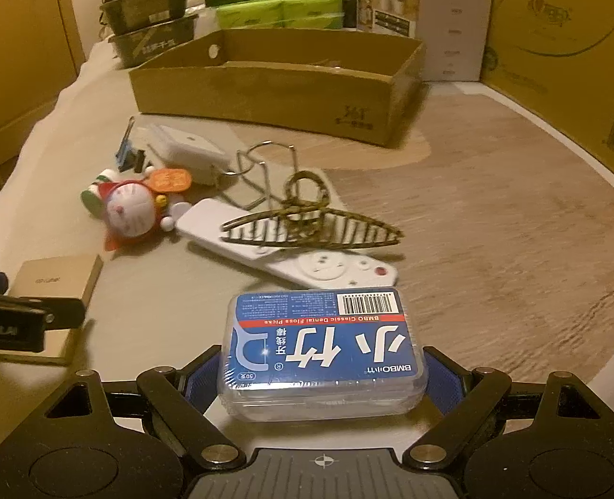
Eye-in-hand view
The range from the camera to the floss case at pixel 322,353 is 5 in.
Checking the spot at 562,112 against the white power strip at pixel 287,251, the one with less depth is the white power strip at pixel 287,251.
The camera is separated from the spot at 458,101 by 16 in.
